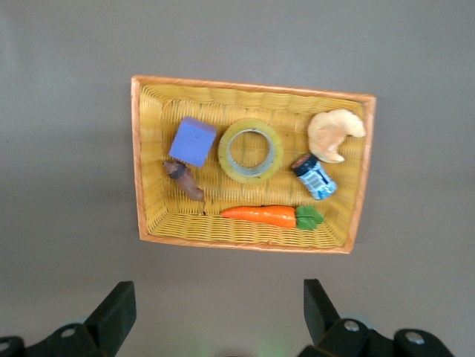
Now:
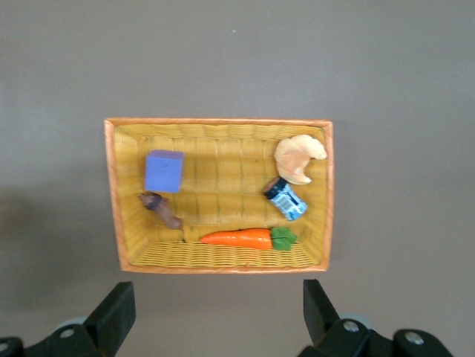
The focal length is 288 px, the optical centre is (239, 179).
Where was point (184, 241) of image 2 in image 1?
[204, 213]
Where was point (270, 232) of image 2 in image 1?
[295, 210]
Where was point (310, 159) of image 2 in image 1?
[346, 136]
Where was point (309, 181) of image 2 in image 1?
[342, 159]
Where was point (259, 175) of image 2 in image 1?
[288, 150]
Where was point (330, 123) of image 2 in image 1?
[373, 98]
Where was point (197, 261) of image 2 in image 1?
[217, 235]
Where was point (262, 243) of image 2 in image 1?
[286, 221]
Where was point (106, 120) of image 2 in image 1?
[133, 78]
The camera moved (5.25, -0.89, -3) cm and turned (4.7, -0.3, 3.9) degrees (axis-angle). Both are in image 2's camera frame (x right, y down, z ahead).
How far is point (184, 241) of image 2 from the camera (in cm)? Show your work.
In image 1: (204, 213)
Lens distortion: small
With the camera's turn undone = (204, 213) rotated by (-4.7, 0.3, -3.9) degrees = (208, 239)
Shift in x = 208 − 184 = 24 px
Pixels from centre = 208 − 239 = -31 px
Depth = (focal length × move right − pixels from centre × move ahead) / shift = (288 × 5.25 − (-31) × (-3)) / 24 = (1512 − 93) / 24 = 1419 / 24 = 59.1 cm
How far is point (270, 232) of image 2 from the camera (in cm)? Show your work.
In image 1: (295, 210)
Lens distortion: small
With the camera's turn undone = (295, 210) rotated by (-4.7, 0.3, -3.9) degrees = (300, 230)
Shift in x = 300 − 270 = 30 px
Pixels from centre = 300 − 239 = 61 px
Depth = (focal length × move right − pixels from centre × move ahead) / shift = (288 × 5.25 − 61 × (-3)) / 30 = (1512 − (-183)) / 30 = 1695 / 30 = 56.5 cm
